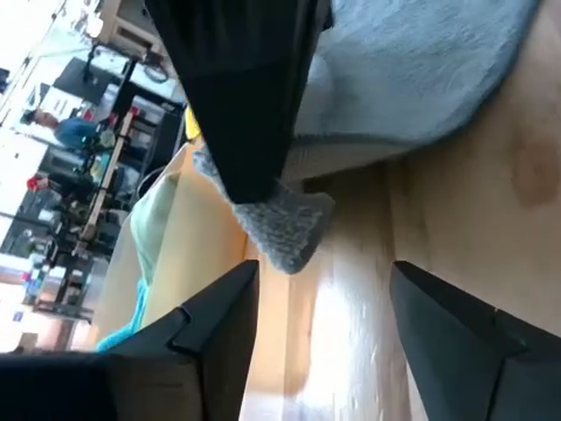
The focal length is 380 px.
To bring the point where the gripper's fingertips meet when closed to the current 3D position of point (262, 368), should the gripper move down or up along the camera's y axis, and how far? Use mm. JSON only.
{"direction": "down", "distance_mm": 79}

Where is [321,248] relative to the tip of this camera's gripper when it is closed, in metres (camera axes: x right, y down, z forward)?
(0.010, 0.003, 0.115)

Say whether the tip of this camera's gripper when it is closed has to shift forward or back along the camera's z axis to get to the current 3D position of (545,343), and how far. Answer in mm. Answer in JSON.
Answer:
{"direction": "back", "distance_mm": 49}

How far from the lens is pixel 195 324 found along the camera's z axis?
6.6cm

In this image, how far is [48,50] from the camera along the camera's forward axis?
3680 millimetres

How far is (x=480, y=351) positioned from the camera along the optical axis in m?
0.062

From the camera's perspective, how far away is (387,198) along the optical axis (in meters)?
0.189

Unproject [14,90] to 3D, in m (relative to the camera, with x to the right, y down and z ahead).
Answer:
(-2.447, -1.105, 3.571)

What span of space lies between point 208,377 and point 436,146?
0.493 ft

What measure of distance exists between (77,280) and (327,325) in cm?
407.1

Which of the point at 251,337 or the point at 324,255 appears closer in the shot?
the point at 251,337

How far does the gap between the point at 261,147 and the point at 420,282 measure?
0.051 meters

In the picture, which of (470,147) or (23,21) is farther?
(23,21)

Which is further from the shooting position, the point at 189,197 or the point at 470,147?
the point at 189,197

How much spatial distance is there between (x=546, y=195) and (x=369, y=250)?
0.083 meters

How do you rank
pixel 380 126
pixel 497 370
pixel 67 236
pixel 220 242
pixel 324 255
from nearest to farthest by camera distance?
1. pixel 497 370
2. pixel 380 126
3. pixel 324 255
4. pixel 220 242
5. pixel 67 236

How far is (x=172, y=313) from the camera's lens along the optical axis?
71 millimetres

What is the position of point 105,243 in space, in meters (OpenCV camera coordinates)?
(-1.575, 0.301, 3.476)

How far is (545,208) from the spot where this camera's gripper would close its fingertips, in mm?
76

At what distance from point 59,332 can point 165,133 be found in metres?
2.180

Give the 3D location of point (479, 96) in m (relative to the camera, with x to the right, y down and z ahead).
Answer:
(0.085, -0.048, 0.157)

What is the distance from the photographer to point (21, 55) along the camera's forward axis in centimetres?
359.9

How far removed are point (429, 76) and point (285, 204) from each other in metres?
0.118

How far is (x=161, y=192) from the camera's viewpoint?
348mm

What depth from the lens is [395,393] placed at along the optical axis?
147 millimetres

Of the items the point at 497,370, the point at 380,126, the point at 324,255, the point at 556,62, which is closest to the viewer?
the point at 497,370

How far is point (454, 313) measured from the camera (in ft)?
0.233
